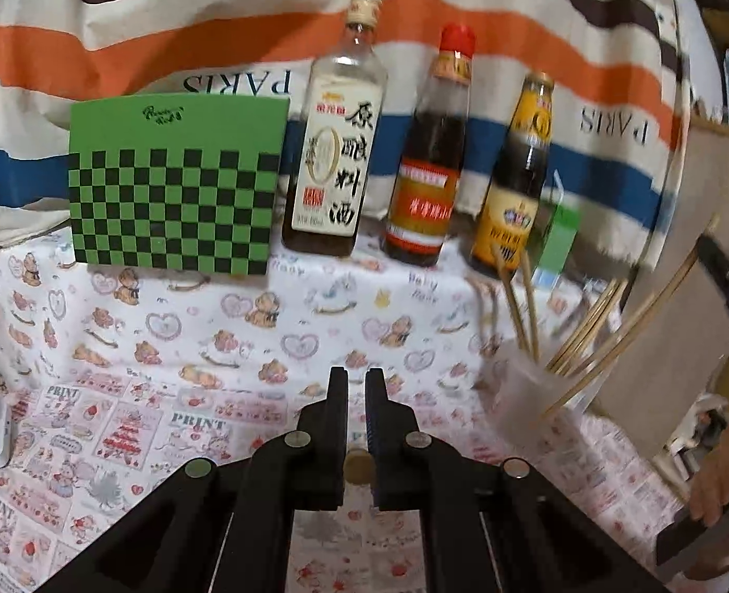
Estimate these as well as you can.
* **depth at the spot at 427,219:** 11.8in
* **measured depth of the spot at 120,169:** 6.5in
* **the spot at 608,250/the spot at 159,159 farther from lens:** The spot at 608,250
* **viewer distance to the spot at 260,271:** 9.3in
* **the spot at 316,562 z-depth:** 6.6in
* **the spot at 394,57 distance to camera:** 9.7in
